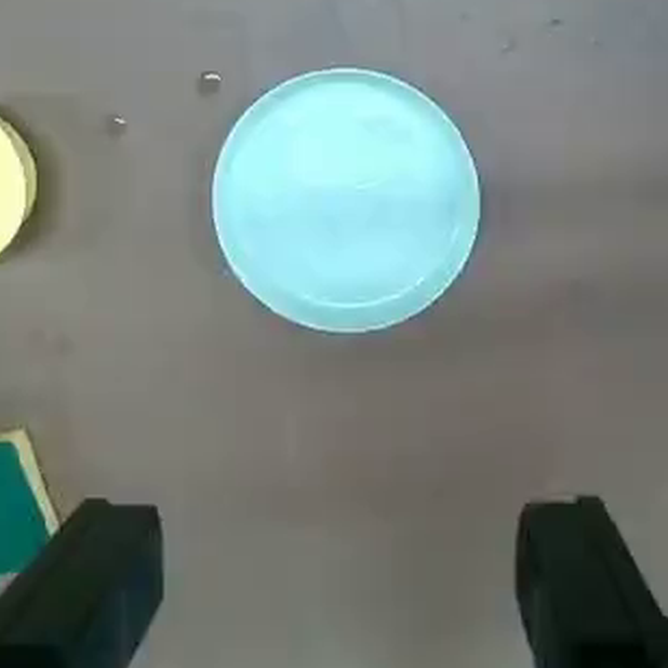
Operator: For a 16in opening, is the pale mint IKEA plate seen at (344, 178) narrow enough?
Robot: Yes.
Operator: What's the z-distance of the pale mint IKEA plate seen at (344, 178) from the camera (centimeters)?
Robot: 58.7cm.
